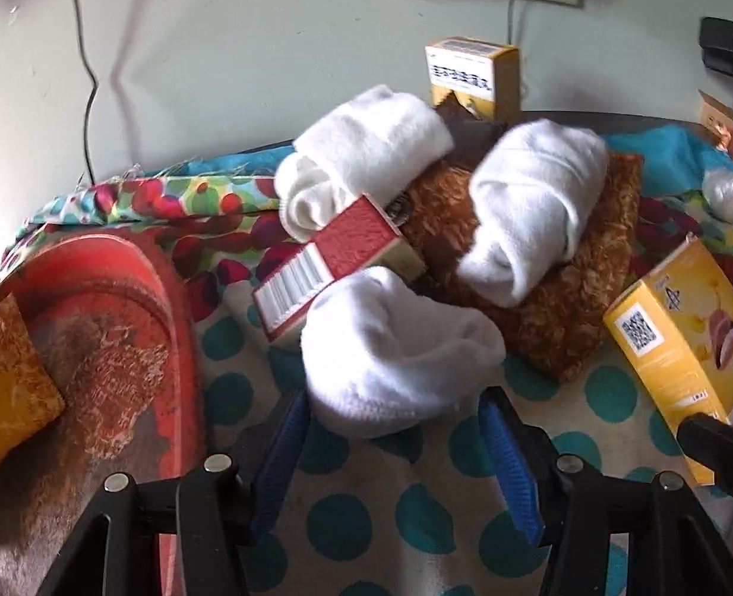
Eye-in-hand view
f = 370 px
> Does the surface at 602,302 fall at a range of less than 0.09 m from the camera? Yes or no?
no
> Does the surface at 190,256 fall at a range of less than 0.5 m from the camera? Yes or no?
yes
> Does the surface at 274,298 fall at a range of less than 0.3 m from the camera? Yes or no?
yes
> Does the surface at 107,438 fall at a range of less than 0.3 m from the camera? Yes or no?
yes
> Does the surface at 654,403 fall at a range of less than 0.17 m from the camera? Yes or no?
yes
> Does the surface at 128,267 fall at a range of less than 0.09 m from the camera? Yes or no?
no
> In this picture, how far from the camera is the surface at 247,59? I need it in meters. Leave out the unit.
0.234
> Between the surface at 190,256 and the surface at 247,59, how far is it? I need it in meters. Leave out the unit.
0.171
